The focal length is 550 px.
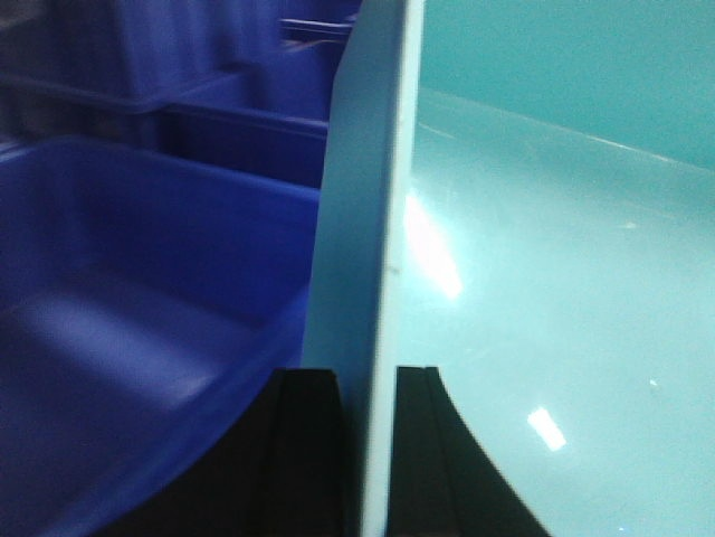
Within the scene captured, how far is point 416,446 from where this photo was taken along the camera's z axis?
0.273ft

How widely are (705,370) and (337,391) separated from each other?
0.601 feet

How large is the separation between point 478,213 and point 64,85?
2.325 ft

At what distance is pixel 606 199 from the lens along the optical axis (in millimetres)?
244

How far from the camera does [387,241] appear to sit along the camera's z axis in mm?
107

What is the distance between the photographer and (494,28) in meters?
0.227

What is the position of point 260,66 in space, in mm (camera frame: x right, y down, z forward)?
(-136, -293, 905)

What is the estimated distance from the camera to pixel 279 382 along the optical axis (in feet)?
0.343

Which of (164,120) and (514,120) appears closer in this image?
(514,120)

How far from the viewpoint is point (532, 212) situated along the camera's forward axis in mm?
235

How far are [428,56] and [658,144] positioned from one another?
4.63 inches

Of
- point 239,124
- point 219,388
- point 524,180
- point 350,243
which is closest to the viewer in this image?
point 350,243

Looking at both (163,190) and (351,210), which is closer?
(351,210)

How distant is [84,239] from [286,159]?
253 millimetres

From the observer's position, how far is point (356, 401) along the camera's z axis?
10.0 cm

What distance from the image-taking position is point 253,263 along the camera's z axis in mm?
538

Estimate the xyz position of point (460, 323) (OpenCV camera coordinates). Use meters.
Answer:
(0.045, 0.030, 0.211)

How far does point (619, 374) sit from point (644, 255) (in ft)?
0.182

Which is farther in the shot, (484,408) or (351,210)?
(484,408)

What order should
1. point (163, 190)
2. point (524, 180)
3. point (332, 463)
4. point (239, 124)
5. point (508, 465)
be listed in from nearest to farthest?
point (332, 463) → point (508, 465) → point (524, 180) → point (163, 190) → point (239, 124)

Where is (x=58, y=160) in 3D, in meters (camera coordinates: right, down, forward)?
(-0.311, -0.093, 0.606)

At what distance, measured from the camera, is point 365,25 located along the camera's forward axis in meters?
0.183

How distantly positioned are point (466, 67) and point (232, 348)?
1.277 feet
